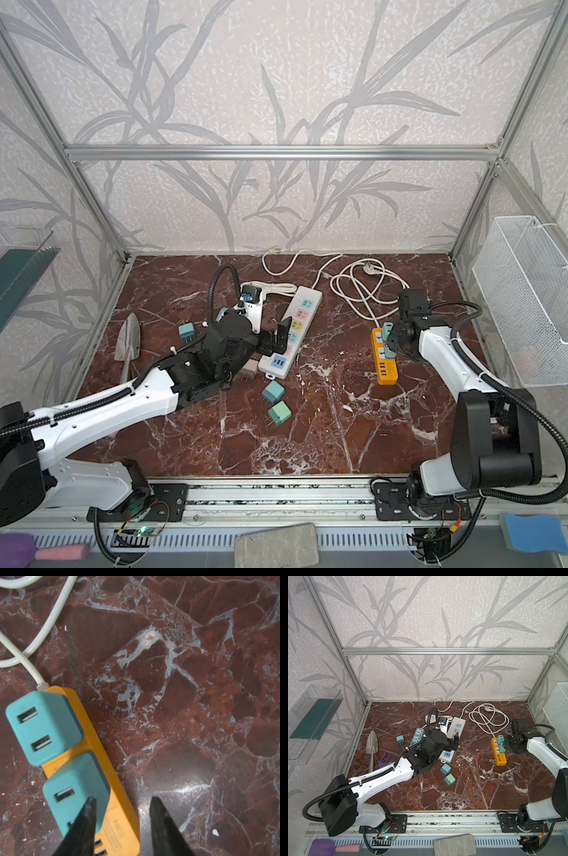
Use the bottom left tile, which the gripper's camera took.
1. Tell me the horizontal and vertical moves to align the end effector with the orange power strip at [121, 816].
right by 0.2 cm, down by 5.7 cm
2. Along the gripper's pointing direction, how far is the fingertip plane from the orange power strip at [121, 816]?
3.0 cm
